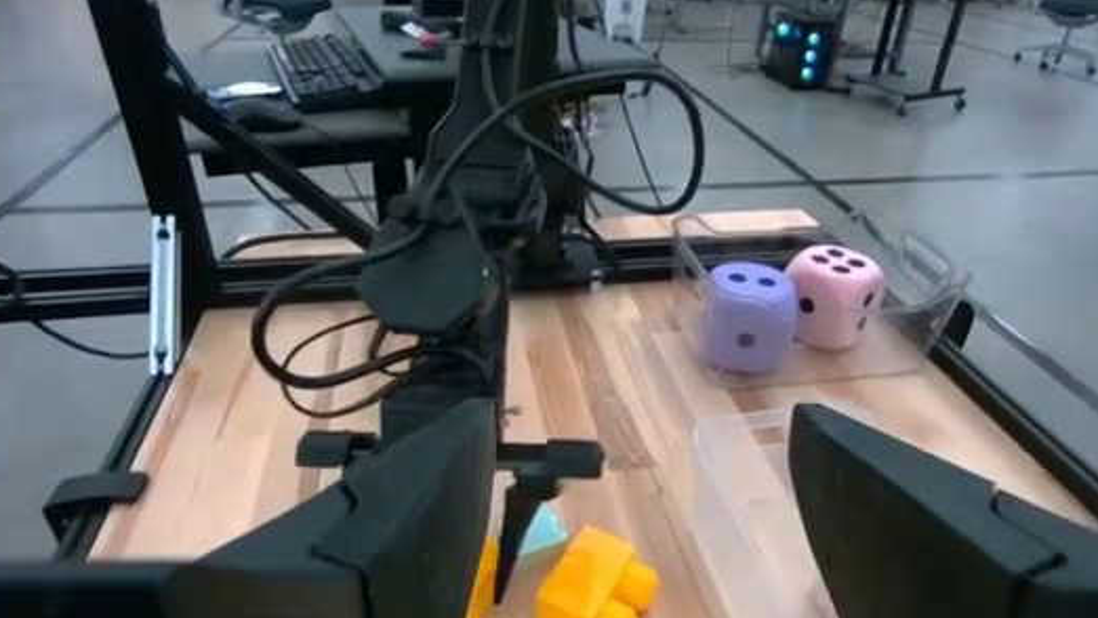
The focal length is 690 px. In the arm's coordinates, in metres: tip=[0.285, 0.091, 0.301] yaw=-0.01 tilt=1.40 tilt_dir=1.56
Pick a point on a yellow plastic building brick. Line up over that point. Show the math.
Yellow plastic building brick: pixel (602, 585)
Going straight down, the gripper lands: below the picture
Gap right in the picture ≈ 0.010 m
Gap up in the picture ≈ 0.190 m
Picture right, in the arm's axes = (cos(yaw), sin(yaw)) = (cos(-0.01), sin(-0.01)) = (1.000, -0.010)
Picture up, in the arm's axes = (-sin(yaw), cos(yaw)) = (0.010, 1.000)
Move = gap right * picture right + gap up * picture up = 0.010 * (1.000, -0.010) + 0.190 * (0.010, 1.000) = (0.012, 0.190) m
Target = tip + move = (0.285, 0.091) + (0.012, 0.190) = (0.297, 0.281) m
Distance to move = sqrt(0.012^2 + 0.190^2) = 0.190 m
Lined up already (within 0.02 m)? 0.190 >= 0.02, so no
